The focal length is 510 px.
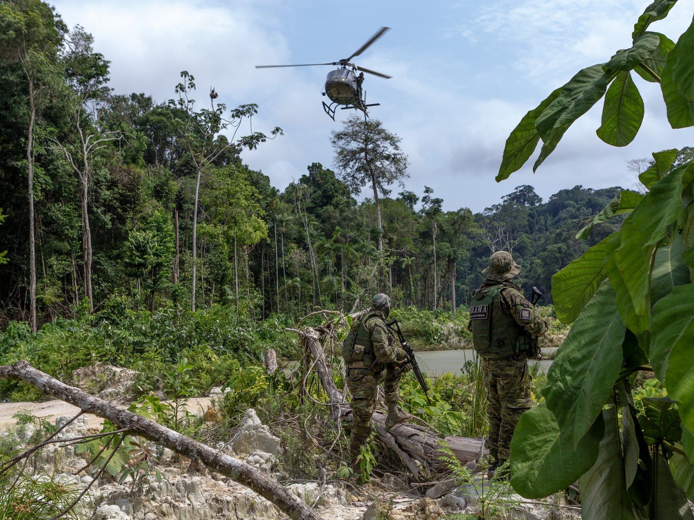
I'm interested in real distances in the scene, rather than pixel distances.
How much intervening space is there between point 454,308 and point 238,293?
1923cm

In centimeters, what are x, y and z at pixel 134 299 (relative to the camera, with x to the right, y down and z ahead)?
(-971, 182, 2304)

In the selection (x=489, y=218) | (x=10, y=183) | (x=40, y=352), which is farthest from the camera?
(x=489, y=218)

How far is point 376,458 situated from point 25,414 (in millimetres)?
3126

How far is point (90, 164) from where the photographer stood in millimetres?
21599

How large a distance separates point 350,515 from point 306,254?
31.5m

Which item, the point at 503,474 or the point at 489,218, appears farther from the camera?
the point at 489,218

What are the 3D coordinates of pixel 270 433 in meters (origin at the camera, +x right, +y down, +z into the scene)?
(-0.73, 1.65, 4.80)

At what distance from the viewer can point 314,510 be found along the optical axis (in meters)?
3.52

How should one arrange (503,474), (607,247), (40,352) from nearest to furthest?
(607,247)
(503,474)
(40,352)

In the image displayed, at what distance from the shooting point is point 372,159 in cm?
3042

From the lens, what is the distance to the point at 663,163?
896mm

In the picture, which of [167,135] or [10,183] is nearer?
[10,183]

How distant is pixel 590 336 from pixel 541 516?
113 inches

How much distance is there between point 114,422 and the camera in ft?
7.35

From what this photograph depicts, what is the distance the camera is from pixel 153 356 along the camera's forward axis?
9.23m

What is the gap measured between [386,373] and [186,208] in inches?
1105

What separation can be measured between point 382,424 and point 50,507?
2.81 metres

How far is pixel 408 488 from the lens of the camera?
4.23 metres

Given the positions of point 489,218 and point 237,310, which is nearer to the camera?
point 237,310

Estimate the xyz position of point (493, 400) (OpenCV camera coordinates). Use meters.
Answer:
(1.15, 1.11, 4.03)

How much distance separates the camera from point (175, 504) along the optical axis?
351 centimetres

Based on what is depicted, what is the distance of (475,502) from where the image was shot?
3.26 meters
